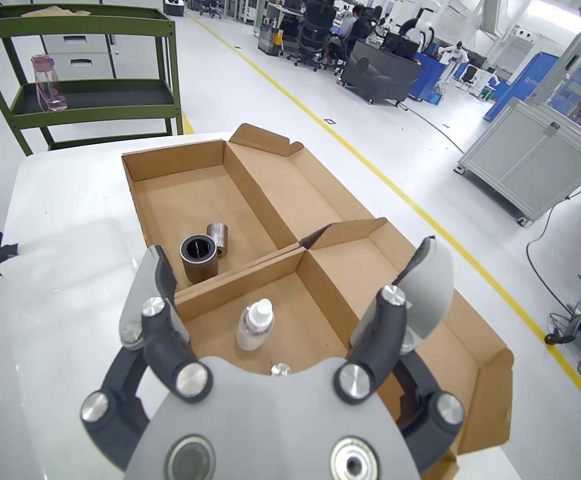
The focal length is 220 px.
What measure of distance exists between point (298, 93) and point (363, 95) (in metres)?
1.175

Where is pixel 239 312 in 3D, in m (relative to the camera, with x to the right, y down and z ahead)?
(-0.068, 0.125, 0.335)

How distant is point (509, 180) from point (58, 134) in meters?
3.488

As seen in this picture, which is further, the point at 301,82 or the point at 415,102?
the point at 415,102

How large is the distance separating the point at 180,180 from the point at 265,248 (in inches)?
9.85

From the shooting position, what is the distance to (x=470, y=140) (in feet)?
9.557

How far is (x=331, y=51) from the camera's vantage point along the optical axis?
329.6 cm

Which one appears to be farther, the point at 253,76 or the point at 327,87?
the point at 327,87

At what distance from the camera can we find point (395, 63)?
8.093ft

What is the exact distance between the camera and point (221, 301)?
32.5 cm

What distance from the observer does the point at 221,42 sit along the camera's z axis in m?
3.372

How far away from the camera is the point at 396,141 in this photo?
227.6 centimetres

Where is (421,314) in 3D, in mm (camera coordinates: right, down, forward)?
(55, 33, 83)

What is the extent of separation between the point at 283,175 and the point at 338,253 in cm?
23.7

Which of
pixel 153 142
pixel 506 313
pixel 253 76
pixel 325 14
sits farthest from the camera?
pixel 325 14

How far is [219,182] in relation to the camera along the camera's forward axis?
49.6 cm

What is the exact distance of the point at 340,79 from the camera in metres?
3.033

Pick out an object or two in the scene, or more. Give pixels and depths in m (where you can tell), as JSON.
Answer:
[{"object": "small white bottle", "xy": [255, 325], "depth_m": 0.229}, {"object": "clear plastic tray", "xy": [68, 255]}, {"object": "smaller steel cylinder", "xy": [219, 236]}, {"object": "green cart", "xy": [90, 68], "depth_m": 1.313}, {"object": "dark metal sleeve", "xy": [198, 262], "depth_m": 0.300}]
